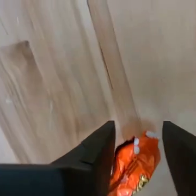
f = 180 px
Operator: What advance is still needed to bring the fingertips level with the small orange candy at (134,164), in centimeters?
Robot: 1 cm.
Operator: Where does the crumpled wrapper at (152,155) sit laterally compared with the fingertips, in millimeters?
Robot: 11 mm to the right.
